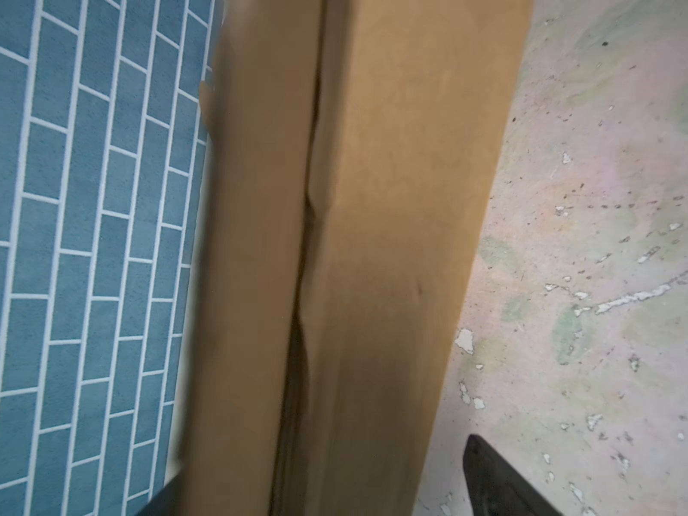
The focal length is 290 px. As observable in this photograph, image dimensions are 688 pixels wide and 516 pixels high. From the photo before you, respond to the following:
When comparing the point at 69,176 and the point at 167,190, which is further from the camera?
the point at 167,190

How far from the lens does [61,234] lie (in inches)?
16.26

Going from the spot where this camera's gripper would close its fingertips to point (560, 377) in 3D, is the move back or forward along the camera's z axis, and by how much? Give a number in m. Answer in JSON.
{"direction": "forward", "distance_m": 0.087}

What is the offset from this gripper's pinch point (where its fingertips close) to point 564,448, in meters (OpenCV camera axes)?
(0.137, 0.051, 0.079)

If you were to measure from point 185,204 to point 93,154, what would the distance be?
0.454 ft

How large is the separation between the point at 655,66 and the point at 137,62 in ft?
2.00

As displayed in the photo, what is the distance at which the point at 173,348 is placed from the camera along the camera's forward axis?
1.764 ft

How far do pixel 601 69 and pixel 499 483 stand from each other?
234 millimetres

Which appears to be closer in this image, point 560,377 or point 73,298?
point 560,377

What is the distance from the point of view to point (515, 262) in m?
0.20

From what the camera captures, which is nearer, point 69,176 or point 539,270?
point 539,270

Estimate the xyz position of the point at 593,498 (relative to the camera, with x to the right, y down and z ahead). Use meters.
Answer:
(0.145, 0.130, 0.157)

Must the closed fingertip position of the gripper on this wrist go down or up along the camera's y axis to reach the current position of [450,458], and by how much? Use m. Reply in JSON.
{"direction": "down", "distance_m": 0.083}

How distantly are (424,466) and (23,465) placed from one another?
1.856 feet

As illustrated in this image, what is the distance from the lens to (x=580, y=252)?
0.590ft

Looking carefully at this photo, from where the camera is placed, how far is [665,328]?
0.501 feet

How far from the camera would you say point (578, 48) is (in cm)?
19.8

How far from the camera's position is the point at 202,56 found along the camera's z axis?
0.55 m

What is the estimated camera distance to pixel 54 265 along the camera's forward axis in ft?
1.34

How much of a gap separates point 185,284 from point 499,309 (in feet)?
1.77

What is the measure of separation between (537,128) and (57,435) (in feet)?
2.27

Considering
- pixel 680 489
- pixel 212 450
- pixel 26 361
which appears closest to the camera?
pixel 212 450

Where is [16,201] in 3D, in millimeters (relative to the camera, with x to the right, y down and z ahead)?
(-425, -69, 379)

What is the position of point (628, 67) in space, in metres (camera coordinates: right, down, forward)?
(0.168, -0.104, 0.181)

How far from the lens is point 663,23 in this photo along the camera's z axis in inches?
6.89

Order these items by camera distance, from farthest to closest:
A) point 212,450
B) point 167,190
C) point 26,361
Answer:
point 167,190 > point 26,361 > point 212,450

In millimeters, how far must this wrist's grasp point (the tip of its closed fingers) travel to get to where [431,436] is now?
163
